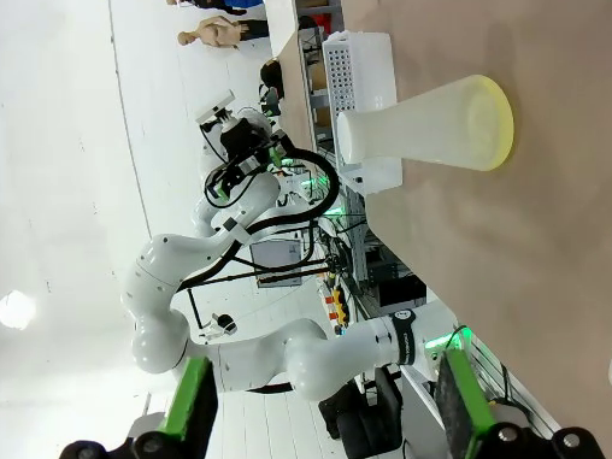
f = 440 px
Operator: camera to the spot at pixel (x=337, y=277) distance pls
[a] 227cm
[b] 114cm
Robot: a
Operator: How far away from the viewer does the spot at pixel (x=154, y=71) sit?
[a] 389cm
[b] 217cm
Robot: a
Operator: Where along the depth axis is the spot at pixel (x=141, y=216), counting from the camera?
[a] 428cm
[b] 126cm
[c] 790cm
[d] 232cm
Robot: a
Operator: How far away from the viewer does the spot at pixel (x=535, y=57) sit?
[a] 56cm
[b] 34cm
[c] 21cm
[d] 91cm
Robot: b
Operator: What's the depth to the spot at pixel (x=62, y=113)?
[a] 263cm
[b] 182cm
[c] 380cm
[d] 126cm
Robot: c
